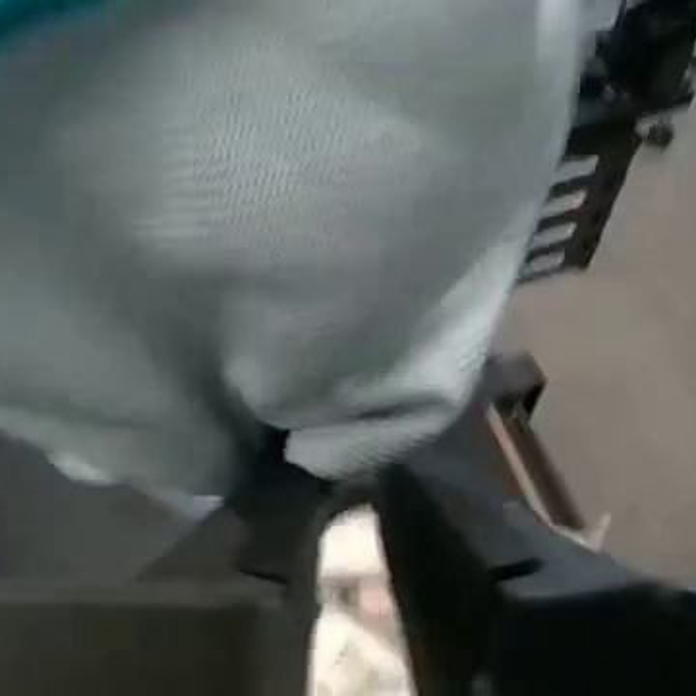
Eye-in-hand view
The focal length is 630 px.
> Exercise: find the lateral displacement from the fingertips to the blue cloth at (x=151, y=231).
left: 2.7 centimeters
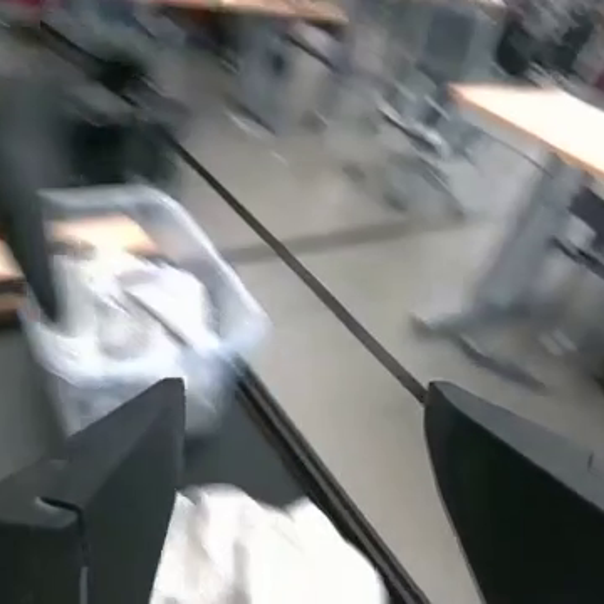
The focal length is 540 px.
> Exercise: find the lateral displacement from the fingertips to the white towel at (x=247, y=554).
left: 1.8 centimeters
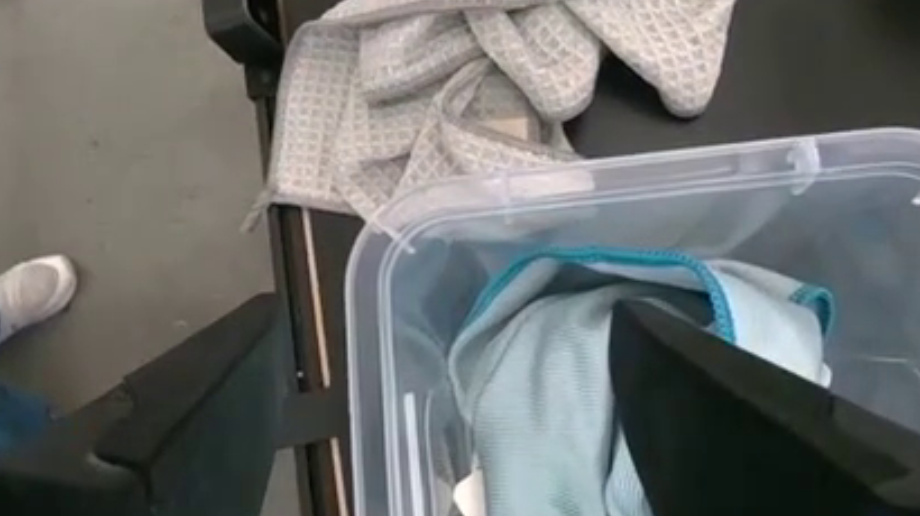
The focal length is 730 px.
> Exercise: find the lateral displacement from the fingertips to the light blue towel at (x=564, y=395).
right: 4.9 centimeters
